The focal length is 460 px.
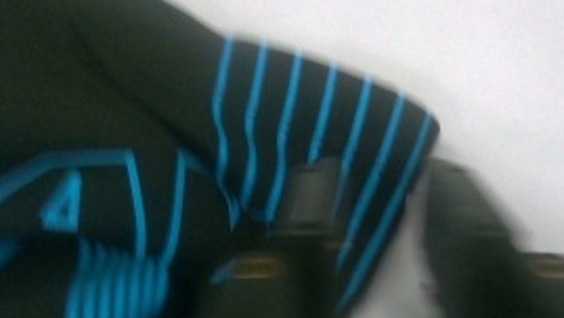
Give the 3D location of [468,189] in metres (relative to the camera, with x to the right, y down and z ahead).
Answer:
(0.036, 0.006, 0.085)

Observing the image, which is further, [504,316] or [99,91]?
[99,91]

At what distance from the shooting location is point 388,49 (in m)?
0.176

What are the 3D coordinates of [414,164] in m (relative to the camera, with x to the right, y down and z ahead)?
(0.036, 0.001, 0.120)

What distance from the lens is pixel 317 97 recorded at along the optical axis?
126 mm

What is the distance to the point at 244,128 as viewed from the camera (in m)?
0.127

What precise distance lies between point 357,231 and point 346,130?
0.090 feet

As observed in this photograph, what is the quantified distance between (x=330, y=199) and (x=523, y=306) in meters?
0.037

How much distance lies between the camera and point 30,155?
0.429 feet

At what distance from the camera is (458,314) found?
0.250 feet

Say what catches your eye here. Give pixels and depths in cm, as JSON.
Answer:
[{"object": "striped cuff", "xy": [319, 122], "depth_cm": 12.5}]

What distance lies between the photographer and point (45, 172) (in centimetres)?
12.4

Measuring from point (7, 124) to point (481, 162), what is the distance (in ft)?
0.465

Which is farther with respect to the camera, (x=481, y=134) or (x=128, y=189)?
(x=481, y=134)

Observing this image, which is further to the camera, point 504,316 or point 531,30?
point 531,30

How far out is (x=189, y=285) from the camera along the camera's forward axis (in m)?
0.110

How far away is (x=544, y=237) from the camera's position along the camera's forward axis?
0.127 m
